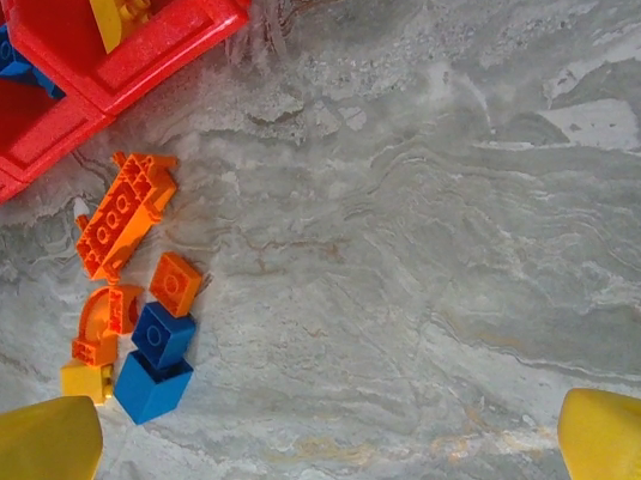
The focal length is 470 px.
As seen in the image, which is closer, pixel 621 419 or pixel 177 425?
pixel 621 419

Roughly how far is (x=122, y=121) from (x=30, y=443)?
1.023 feet

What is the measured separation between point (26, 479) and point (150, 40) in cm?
24.4

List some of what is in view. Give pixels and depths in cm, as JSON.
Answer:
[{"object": "small orange square", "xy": [175, 283], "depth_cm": 30.6}, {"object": "long orange plate", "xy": [122, 212], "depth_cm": 31.4}, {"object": "small yellow brick", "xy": [82, 378], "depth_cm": 35.4}]

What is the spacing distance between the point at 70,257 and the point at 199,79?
0.199 metres

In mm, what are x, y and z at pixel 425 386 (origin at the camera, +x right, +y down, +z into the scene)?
(52, 72, 230)

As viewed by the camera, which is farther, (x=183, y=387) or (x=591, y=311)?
(x=183, y=387)

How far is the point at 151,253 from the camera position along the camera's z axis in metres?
0.335

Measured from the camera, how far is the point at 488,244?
0.210m

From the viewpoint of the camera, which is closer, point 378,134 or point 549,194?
point 549,194

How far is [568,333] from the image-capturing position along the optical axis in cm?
19.4

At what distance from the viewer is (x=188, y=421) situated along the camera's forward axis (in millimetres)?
324

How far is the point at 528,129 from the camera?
198mm

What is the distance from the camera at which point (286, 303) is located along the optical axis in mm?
273

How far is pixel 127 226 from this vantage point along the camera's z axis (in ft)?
1.023

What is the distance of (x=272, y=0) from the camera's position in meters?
0.266

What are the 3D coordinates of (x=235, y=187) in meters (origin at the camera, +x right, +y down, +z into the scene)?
(-0.052, -0.032, 0.289)

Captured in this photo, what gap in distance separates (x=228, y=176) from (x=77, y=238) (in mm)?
175
